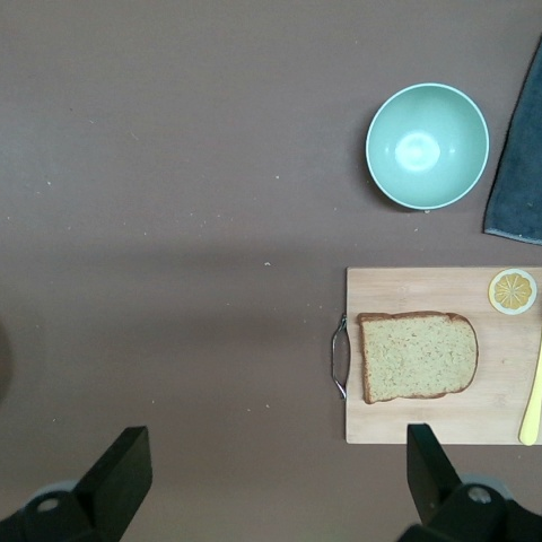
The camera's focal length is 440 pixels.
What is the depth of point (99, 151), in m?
0.533
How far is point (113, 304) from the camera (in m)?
0.566
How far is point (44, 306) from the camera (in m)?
0.569
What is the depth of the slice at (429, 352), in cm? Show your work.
Physical size ≈ 13.9 cm
Edge pixels: (364, 358), (476, 348)
Apparent size = √((476 - 364)² + (358 - 348)²) = 112 px
Depth = focal length · physical size / apparent size = 440 · 13.9 / 112 = 54.6 cm
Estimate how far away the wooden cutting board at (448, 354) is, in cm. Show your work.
Physical size ≈ 23.7 cm
Edge pixels: (351, 354), (537, 355)
Apparent size = √((537 - 351)² + (355 - 354)²) = 186 px
Depth = focal length · physical size / apparent size = 440 · 23.7 / 186 = 56.1 cm
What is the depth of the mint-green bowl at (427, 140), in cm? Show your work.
Physical size ≈ 13.5 cm
Edge pixels: (427, 84), (427, 208)
Apparent size = 208 - 84 = 124 px
Depth = focal length · physical size / apparent size = 440 · 13.5 / 124 = 47.9 cm
